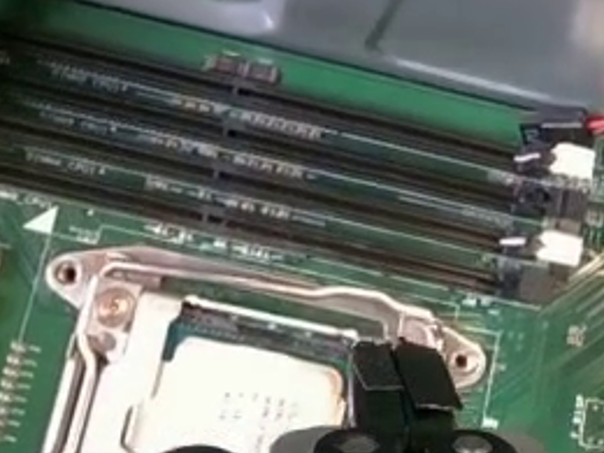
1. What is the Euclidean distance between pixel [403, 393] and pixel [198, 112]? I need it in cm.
Roughly 10.1 centimetres
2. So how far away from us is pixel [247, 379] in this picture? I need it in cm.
Roughly 20.6 centimetres
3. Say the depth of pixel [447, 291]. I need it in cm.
Roughly 21.8 centimetres
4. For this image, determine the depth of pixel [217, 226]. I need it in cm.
Roughly 21.2 centimetres
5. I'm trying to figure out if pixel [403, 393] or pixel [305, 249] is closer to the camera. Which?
Pixel [403, 393]
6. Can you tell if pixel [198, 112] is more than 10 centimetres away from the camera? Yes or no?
Yes
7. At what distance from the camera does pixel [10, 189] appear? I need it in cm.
Roughly 21.2 centimetres
